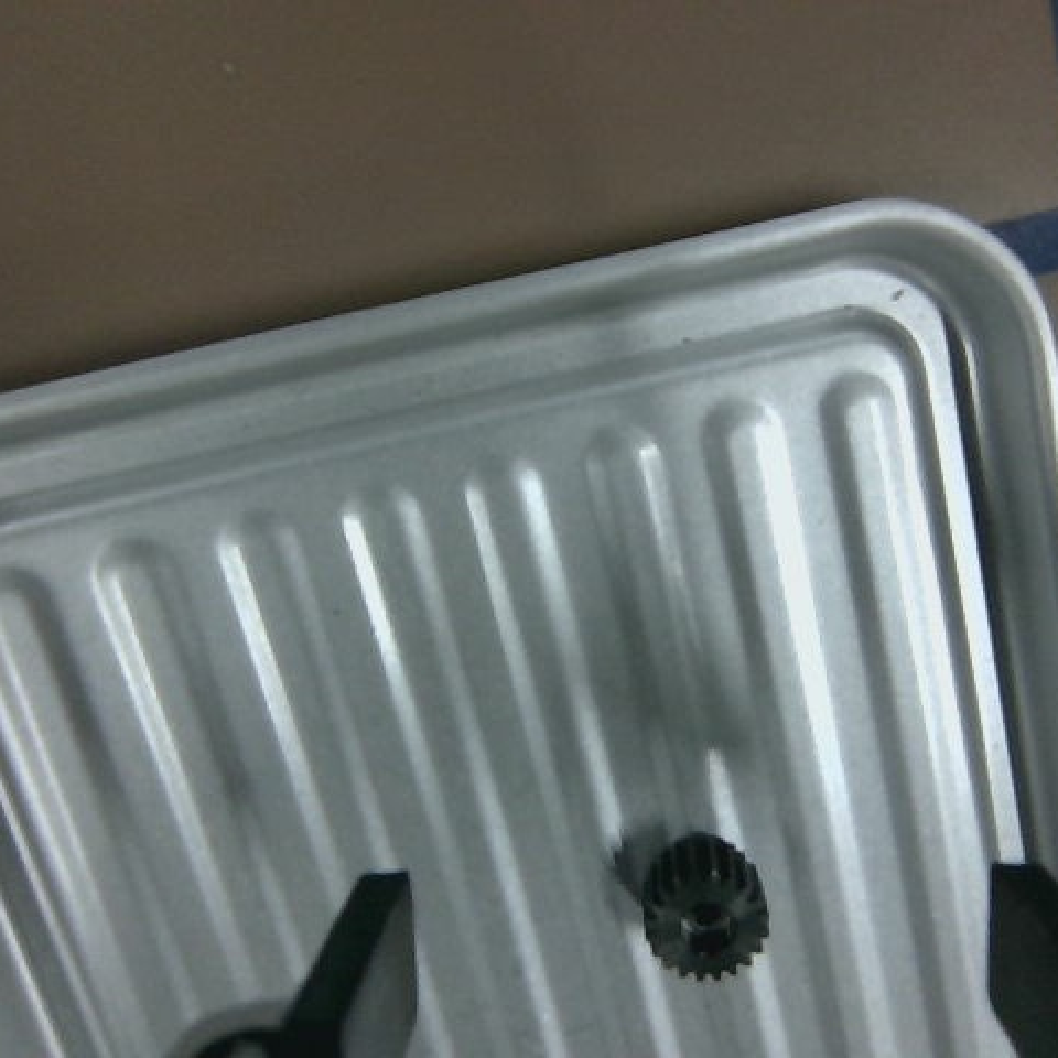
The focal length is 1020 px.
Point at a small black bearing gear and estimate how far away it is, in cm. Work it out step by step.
Position in the image: (706, 902)
Endpoints: (705, 834), (705, 977)
Span in pixels = 977 - 834 = 143 px
Real span ≈ 2.4 cm
Depth = focal length * real span / span in pixels = 1020 * 2.4 / 143 = 17.1 cm
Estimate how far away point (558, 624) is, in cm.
17.4
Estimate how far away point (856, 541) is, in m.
0.176
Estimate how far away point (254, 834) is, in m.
0.176
